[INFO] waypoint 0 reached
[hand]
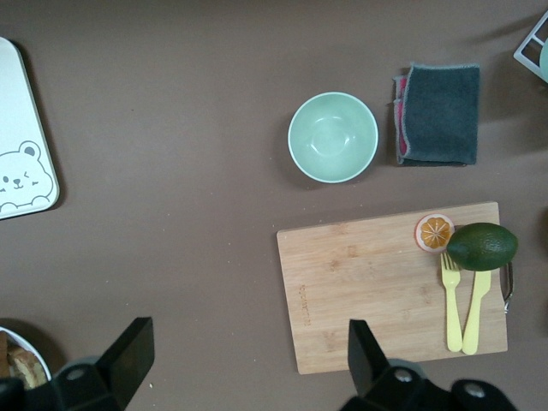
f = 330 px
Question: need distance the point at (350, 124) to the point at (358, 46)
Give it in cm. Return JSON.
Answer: {"result_cm": 11.9}

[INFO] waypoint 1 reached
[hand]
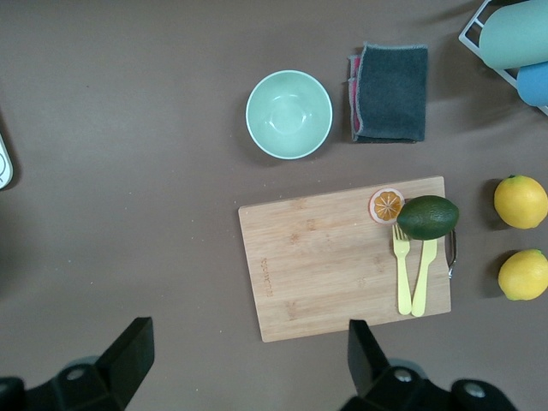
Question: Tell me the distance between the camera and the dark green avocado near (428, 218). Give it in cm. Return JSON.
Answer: {"result_cm": 47.1}

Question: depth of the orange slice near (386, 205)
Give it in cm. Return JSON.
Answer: {"result_cm": 52.2}

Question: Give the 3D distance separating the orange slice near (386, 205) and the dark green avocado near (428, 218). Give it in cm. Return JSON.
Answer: {"result_cm": 6.9}

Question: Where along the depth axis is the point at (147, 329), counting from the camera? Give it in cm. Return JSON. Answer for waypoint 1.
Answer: {"result_cm": 14.3}

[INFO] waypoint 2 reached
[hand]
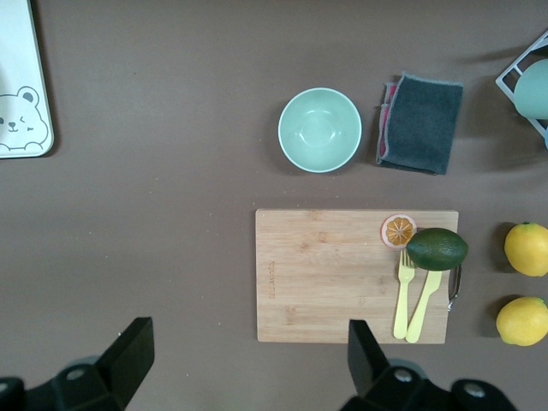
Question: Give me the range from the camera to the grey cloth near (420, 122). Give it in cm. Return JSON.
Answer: {"result_cm": 50.3}

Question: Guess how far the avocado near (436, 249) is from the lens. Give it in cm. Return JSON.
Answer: {"result_cm": 48.4}

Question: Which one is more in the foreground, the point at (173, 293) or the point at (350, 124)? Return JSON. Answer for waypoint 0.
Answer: {"result": "point at (350, 124)"}

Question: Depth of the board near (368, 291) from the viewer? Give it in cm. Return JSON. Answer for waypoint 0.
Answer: {"result_cm": 51.0}

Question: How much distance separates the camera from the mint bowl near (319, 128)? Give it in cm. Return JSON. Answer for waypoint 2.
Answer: {"result_cm": 51.7}

